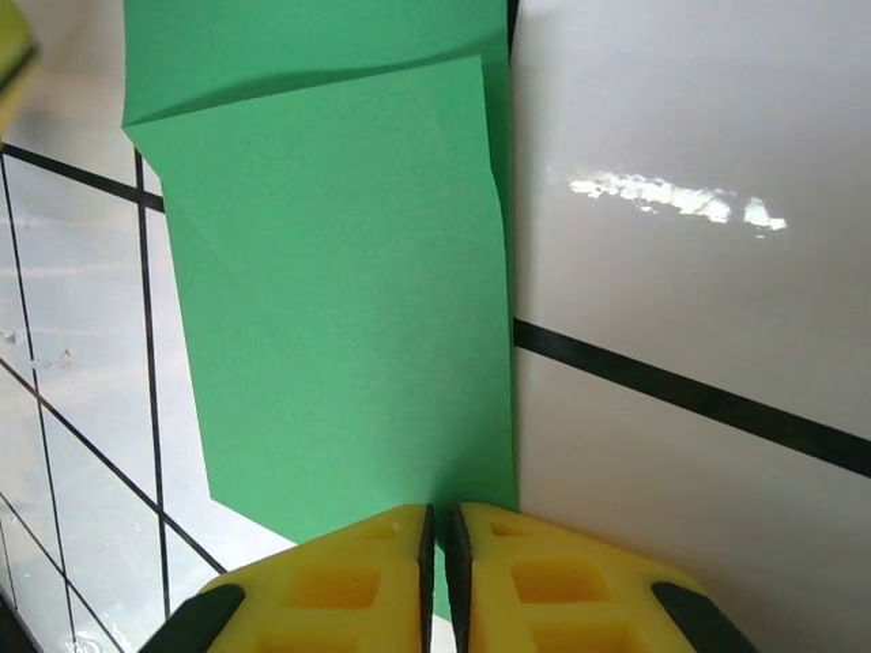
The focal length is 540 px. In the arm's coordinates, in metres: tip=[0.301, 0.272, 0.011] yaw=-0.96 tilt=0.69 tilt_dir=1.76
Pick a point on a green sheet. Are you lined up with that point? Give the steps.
Green sheet: pixel (334, 207)
Spot straight below the gripper: (448, 529)
Gap right in the picture ≈ -0.018 m
Gap up in the picture ≈ 0.056 m
Picture right, in the arm's axes = (cos(yaw), sin(yaw)) = (cos(-0.96), sin(-0.96)) = (0.574, -0.819)
Picture up, in the arm's axes = (-sin(yaw), cos(yaw)) = (0.819, 0.574)
Move = gap right · picture right + gap up · picture up = -0.018 · (0.574, -0.819) + 0.056 · (0.819, 0.574) = (0.036, 0.047) m
Target = tip + move = (0.301, 0.272) + (0.036, 0.047) = (0.337, 0.319) m
Length of the move = √(0.036² + 0.047²) = 0.059 m
Lined up (within 0.02 m)? 0.059 ≥ 0.02, so no
